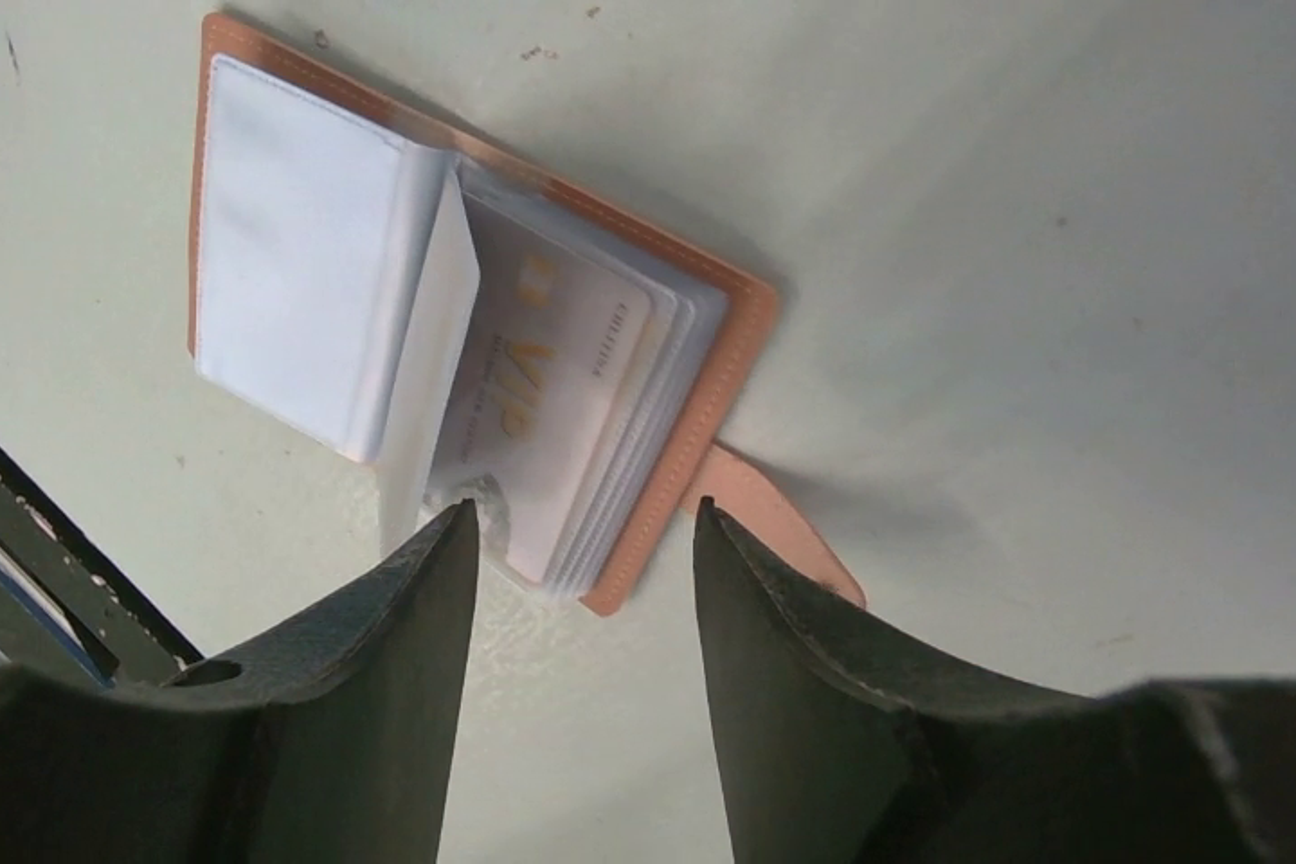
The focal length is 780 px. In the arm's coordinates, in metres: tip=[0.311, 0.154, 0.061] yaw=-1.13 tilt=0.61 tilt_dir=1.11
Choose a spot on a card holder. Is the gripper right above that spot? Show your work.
Card holder: at (333, 261)
Spot straight below the gripper: (651, 438)
Error right in the picture ≈ -0.086 m
Error up in the picture ≈ 0.035 m
Picture right, in the arm's axes = (cos(yaw), sin(yaw)) = (cos(-1.13), sin(-1.13)) = (0.427, -0.904)
Picture up, in the arm's axes = (-sin(yaw), cos(yaw)) = (0.904, 0.427)
Move = error right × picture right + error up × picture up = -0.086 × (0.427, -0.904) + 0.035 × (0.904, 0.427) = (-0.005, 0.093) m
New position = tip + move = (0.311, 0.154) + (-0.005, 0.093) = (0.306, 0.247) m
Length of the move = √((-0.005)² + 0.093²) = 0.093 m
Lined up (within 0.02 m)? 0.093 ≥ 0.02, so no
